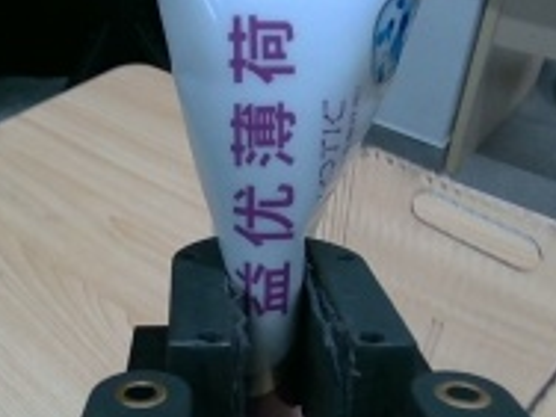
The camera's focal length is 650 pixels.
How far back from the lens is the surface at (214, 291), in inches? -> 3.4 inches
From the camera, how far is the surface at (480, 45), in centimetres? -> 137.9 centimetres
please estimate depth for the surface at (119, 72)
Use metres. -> 0.587 metres
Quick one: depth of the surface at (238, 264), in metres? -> 0.088 metres
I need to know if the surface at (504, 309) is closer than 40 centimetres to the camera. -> yes
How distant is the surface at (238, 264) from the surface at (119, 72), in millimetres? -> 535 millimetres
